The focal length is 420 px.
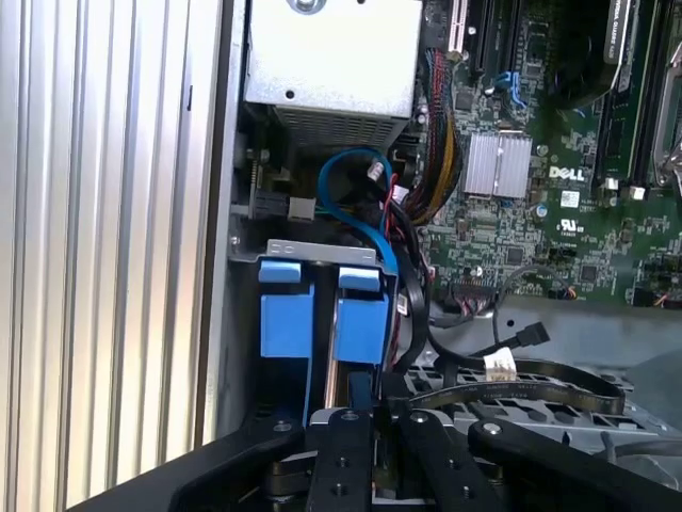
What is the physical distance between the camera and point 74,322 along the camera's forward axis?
1.057 ft

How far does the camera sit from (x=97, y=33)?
30.6cm

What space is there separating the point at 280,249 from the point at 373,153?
0.08 m

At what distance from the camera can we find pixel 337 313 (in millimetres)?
172

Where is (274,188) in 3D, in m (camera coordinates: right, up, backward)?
(-0.032, 0.034, -0.199)

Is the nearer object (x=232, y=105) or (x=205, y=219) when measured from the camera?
(x=232, y=105)

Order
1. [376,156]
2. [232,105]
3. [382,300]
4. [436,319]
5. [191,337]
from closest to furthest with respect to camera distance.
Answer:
1. [232,105]
2. [382,300]
3. [376,156]
4. [436,319]
5. [191,337]

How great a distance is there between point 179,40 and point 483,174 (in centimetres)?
24.2

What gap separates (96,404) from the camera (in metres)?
0.33

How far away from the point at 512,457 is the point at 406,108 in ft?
0.39

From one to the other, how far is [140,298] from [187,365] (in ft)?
0.21

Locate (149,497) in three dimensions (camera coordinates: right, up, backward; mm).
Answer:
(-37, -46, -80)

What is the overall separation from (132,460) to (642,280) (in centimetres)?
41.9

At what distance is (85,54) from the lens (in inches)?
12.09

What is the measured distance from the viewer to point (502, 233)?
30.5 centimetres

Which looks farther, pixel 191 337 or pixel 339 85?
pixel 191 337

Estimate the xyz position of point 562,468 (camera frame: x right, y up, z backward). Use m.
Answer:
(0.046, -0.044, -0.088)

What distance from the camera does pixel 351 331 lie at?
172 millimetres

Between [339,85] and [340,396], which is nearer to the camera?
[339,85]

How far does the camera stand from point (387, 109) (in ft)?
0.51

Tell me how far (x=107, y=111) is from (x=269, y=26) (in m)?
0.22

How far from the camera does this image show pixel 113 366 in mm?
327

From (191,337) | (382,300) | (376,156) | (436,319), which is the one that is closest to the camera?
(382,300)
